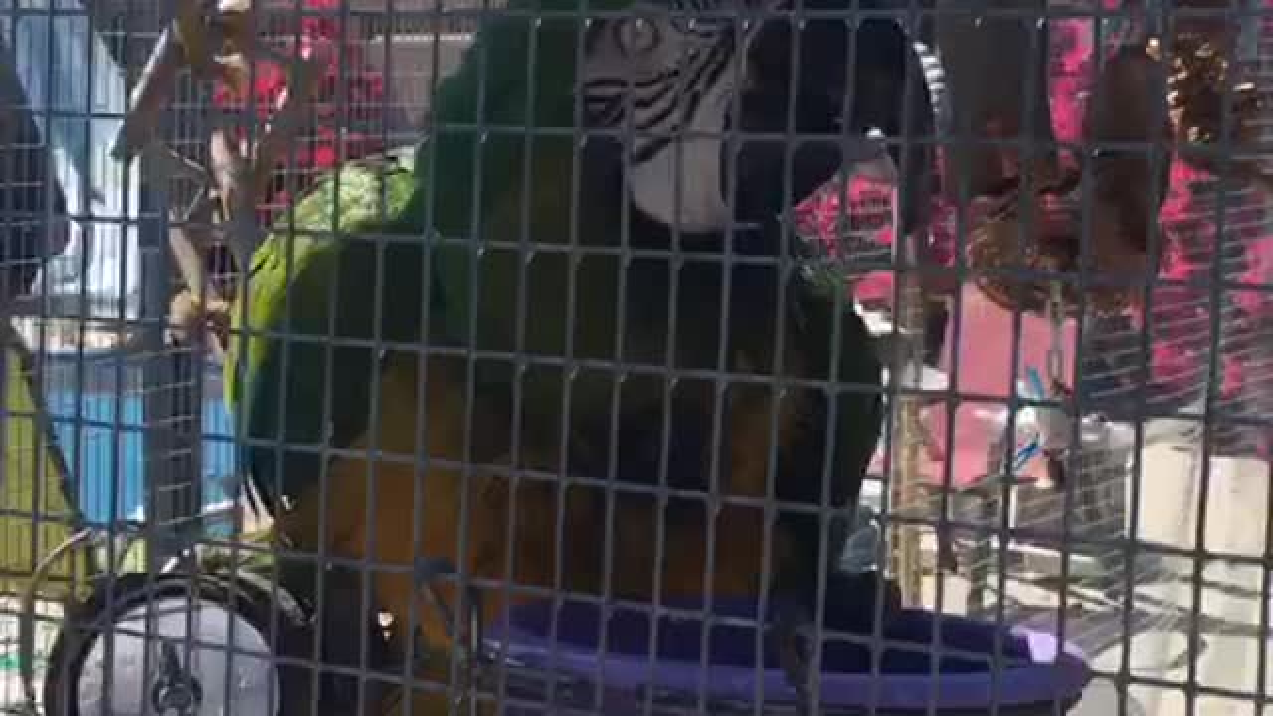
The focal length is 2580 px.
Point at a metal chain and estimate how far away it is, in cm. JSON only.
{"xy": [1057, 337], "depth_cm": 137.0}
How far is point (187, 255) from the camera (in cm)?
144.4
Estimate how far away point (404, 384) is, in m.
1.393
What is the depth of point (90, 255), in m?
1.435
